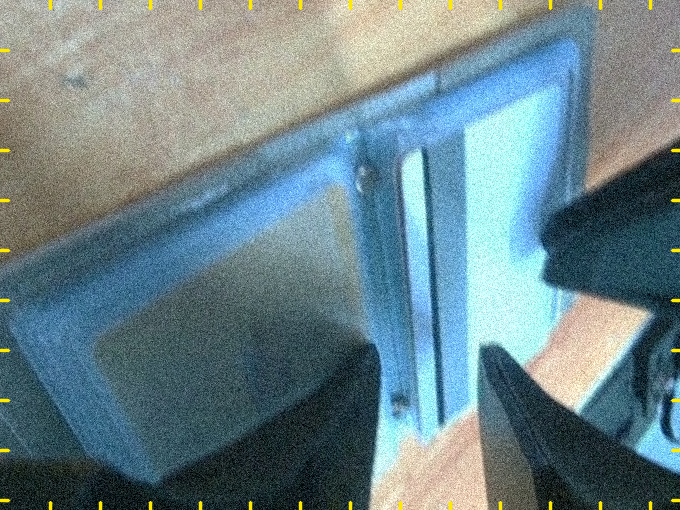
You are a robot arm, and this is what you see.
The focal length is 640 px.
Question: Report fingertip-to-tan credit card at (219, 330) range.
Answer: 5.3 cm.

